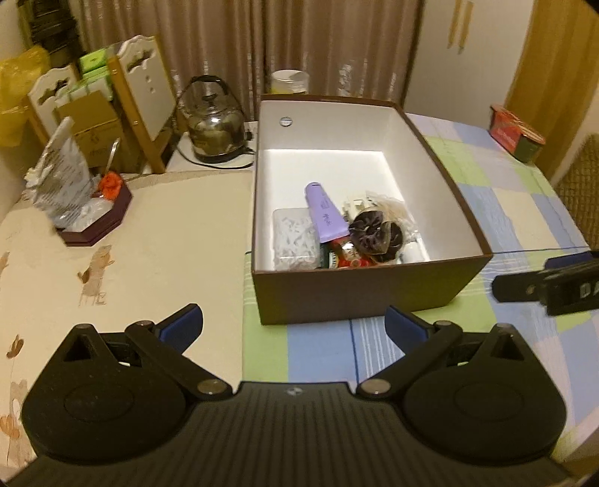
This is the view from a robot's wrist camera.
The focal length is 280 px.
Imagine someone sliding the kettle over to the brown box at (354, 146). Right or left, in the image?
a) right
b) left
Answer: a) right
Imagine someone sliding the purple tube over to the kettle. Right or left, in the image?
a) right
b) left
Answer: b) left
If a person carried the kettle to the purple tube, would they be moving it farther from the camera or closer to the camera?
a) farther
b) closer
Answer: b) closer
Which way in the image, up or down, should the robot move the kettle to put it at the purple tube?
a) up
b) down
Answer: b) down
